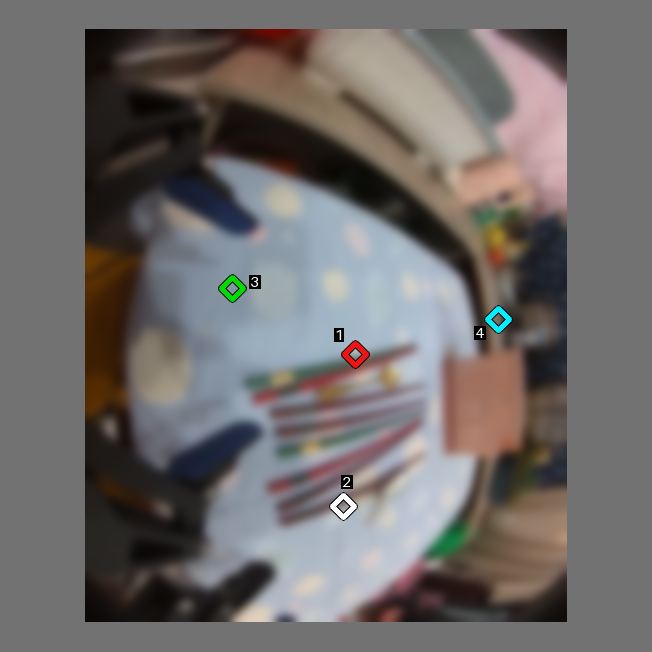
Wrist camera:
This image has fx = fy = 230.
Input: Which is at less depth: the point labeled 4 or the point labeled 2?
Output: the point labeled 2
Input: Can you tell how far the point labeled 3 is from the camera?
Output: 16.7 cm
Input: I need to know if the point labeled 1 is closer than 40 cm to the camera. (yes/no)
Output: yes
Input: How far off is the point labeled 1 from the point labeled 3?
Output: 13.7 cm
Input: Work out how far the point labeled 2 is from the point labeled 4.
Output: 81.9 cm
